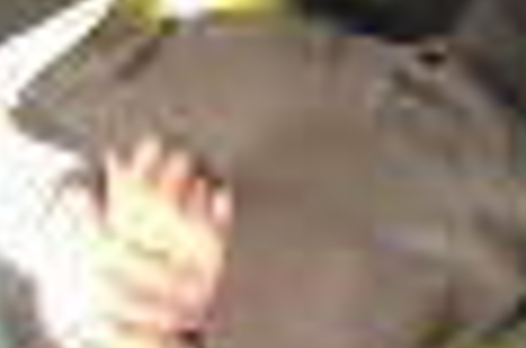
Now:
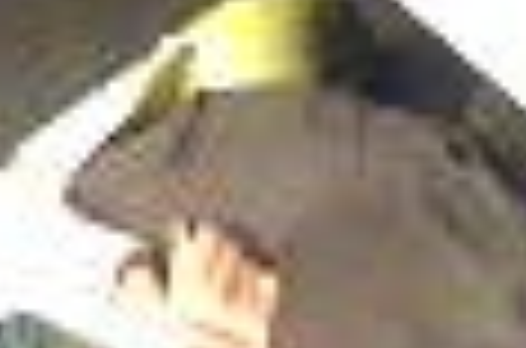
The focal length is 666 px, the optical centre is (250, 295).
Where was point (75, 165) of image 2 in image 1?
[23, 82]
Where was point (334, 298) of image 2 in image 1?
[286, 222]
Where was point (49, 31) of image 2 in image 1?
out of view
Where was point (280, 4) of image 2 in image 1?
out of view
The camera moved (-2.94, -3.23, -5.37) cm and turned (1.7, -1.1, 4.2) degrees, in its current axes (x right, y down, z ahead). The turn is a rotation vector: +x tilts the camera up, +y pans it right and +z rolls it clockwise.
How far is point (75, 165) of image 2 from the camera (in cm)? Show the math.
In image 1: (23, 82)
Lens distortion: too large to triangulate
Depth by eye ~ 60.0 cm
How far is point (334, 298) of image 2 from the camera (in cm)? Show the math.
In image 1: (286, 222)
Lens distortion: small
Corrected for the turn = (286, 222) rotated by (-1.7, 1.1, -4.2) degrees = (294, 239)
Shift in y = 239 - 298 = -59 px
Pixels from centre = 239 - 295 = -56 px
Depth = (focal length * move down - pixels from centre * move ahead) / shift = (666 * (-3.23) - (-56) * (-5.37)) / (-59) = (-2151.18 - 300.72) / (-59) = -2451.9 / (-59) = 41.6 cm
